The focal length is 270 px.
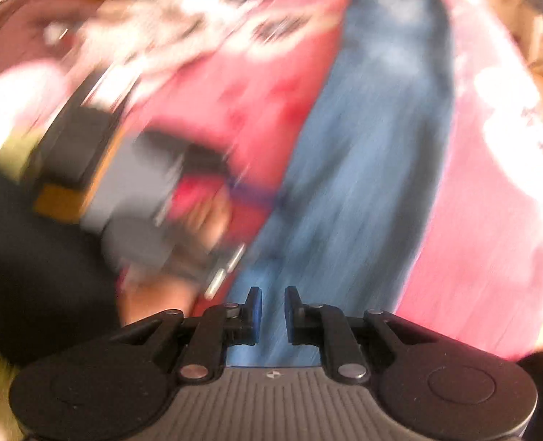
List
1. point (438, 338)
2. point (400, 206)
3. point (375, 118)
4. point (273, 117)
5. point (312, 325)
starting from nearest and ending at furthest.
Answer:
point (438, 338) → point (312, 325) → point (400, 206) → point (375, 118) → point (273, 117)

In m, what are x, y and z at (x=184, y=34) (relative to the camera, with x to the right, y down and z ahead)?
(-0.184, -0.398, 0.455)

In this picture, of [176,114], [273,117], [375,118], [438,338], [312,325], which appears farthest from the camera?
[176,114]

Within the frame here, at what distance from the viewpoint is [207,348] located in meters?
0.064

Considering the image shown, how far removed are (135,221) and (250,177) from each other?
177mm

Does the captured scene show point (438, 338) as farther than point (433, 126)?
No

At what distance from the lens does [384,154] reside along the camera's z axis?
0.800 ft

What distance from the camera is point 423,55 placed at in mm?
283

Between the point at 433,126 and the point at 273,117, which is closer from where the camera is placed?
the point at 433,126

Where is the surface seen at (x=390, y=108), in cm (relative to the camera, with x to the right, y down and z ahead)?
(13.3, -12.7, 26.5)

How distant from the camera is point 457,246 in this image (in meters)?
0.192

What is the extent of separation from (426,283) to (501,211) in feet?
0.357

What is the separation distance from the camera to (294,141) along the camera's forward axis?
30.2 centimetres

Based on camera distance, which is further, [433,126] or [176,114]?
[176,114]

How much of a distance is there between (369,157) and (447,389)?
9.29 inches

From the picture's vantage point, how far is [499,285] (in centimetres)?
16.4

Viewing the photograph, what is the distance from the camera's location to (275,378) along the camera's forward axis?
5.4 cm

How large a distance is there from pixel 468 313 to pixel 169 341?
0.217 m

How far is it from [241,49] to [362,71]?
0.929 feet

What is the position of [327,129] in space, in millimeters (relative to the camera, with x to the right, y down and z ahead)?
(61, -100, 281)

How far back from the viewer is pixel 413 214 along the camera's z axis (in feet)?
0.674

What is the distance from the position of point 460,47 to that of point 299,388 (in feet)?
1.582

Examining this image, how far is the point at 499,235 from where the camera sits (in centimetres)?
17.9
